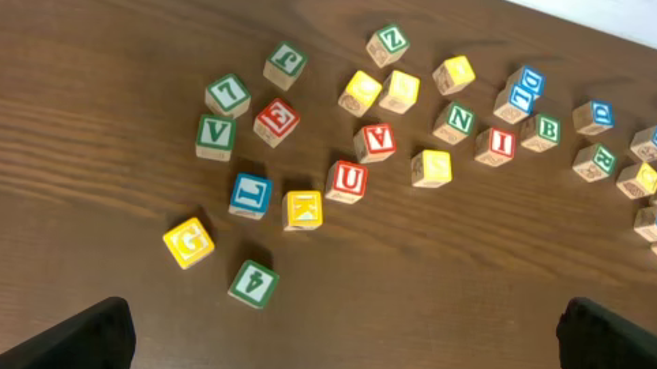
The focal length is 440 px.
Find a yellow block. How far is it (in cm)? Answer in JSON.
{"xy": [304, 200], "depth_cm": 39.0}
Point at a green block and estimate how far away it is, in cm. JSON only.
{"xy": [255, 281], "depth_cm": 35.9}
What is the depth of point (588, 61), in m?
0.593
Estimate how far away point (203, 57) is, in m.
0.434
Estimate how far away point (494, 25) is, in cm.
56.1
